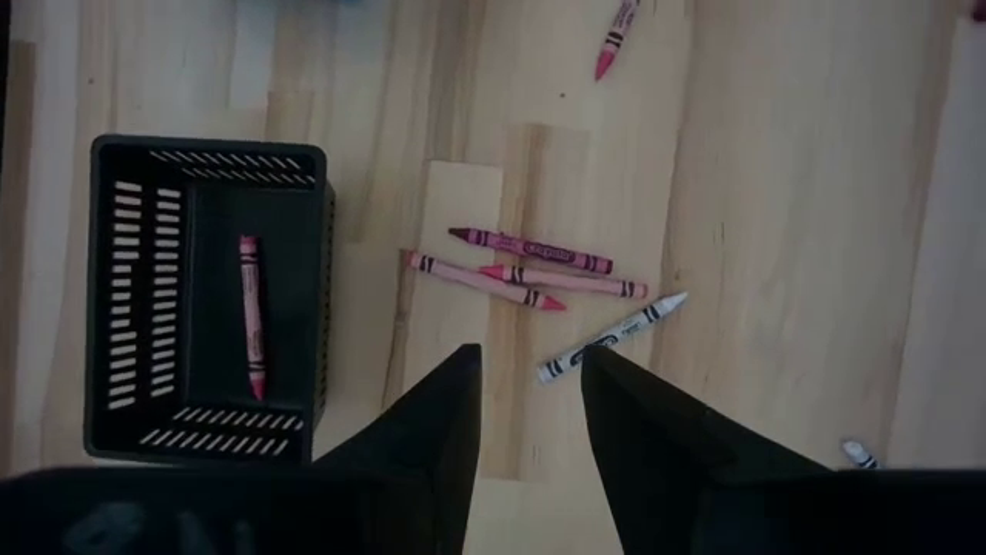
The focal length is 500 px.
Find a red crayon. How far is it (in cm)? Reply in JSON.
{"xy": [248, 241], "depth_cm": 27.6}
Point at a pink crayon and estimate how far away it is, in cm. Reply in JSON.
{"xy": [521, 276], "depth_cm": 27.3}
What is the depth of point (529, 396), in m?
0.283
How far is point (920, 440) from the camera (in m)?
0.275
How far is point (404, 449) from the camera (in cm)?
6.1
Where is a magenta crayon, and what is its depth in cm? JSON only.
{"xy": [498, 241], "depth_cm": 27.3}
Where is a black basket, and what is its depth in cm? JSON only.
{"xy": [190, 193], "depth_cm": 28.1}
